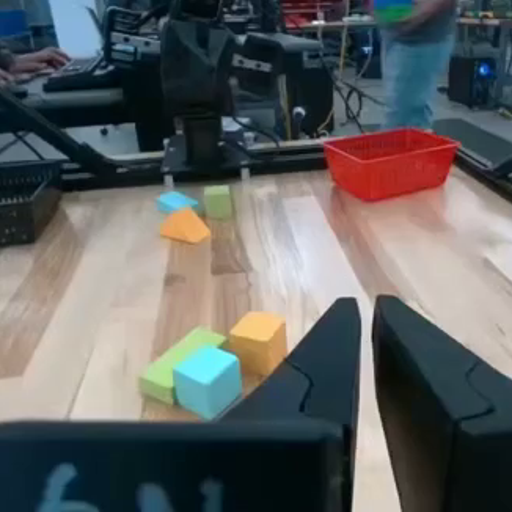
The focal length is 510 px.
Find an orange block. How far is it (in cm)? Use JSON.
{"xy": [256, 340], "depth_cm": 34.0}
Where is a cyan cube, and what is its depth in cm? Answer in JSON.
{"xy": [208, 373], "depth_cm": 31.1}
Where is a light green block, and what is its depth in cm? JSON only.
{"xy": [159, 377], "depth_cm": 32.8}
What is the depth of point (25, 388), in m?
0.345
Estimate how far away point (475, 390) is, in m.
0.066
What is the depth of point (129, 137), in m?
1.137
